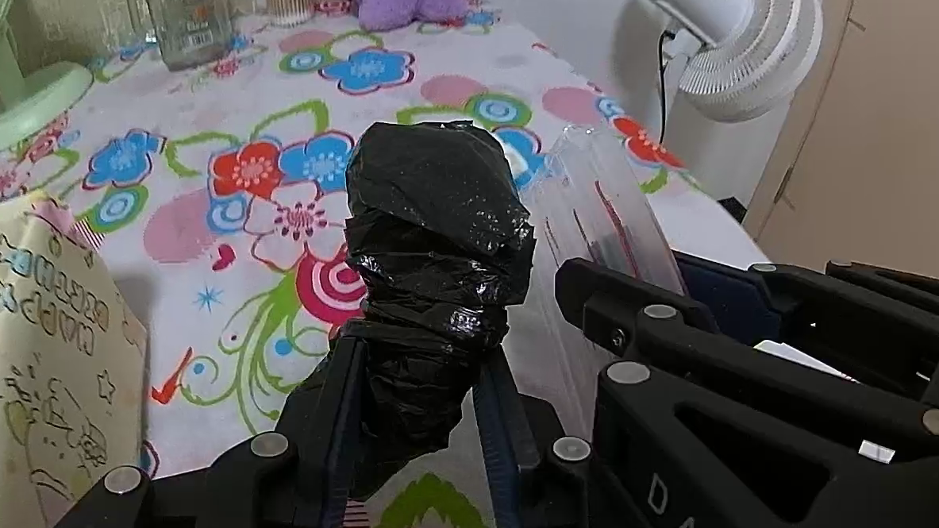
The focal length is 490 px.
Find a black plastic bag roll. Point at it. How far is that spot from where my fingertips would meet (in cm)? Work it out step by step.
Where the fingertips would meet: at (413, 355), depth ≈ 13.1 cm
Black plastic bag roll: at (438, 233), depth ≈ 11.0 cm
Forward = object depth − fingertip depth = 11.0 − 13.1 = -2.1 cm
Right of the fingertips ≈ 0.6 cm
Down from the fingertips ≈ -3.3 cm
Straight-line distance = √(forward² + right² + down²) = √((-2.1)² + 0.6² + (-3.3)²) = 4.0 cm
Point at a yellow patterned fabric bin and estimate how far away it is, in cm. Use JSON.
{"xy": [10, 283], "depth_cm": 11.5}
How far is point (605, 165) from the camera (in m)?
0.14
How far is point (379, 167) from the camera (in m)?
0.12
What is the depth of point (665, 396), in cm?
6.4
